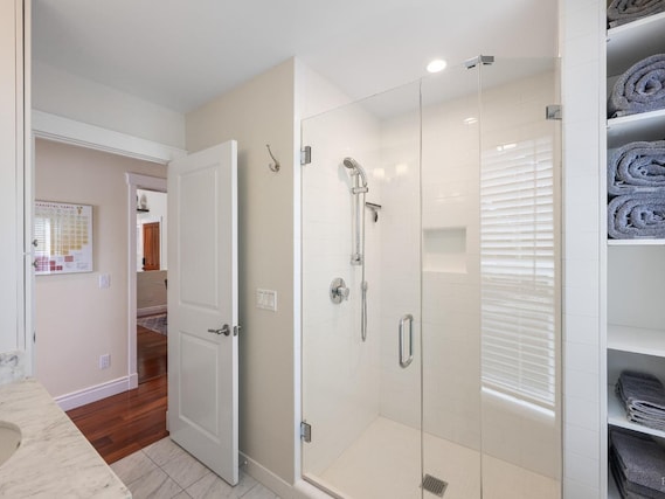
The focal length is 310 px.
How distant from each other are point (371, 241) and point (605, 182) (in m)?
1.31

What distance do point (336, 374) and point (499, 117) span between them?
1.82 metres

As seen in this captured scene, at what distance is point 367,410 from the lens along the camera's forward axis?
2.27 m

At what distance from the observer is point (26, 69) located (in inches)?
47.5

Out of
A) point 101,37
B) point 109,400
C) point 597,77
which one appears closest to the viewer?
point 597,77

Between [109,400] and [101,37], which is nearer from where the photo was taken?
[101,37]

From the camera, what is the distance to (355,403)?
7.19ft

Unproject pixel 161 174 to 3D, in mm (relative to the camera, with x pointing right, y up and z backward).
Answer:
(-1809, 791, -3228)

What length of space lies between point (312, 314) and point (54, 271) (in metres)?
2.36

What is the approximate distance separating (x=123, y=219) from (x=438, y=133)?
2.92 meters

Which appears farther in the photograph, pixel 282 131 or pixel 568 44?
pixel 282 131

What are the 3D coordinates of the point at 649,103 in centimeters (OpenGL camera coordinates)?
(109, 50, -107)

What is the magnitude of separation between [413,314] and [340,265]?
1.97 feet

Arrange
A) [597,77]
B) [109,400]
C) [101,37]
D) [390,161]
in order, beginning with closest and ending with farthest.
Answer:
[597,77]
[101,37]
[390,161]
[109,400]

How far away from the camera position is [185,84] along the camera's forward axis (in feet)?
6.37

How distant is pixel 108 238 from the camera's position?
286 centimetres

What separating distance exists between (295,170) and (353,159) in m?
0.54

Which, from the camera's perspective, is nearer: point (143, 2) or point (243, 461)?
point (143, 2)

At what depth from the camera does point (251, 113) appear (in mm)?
1895

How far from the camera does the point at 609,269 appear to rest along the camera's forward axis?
1.37 m

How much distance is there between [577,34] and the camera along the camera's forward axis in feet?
3.85

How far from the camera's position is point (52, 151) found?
252 cm

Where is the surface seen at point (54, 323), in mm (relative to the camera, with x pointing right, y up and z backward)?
(-2357, -625, -2568)
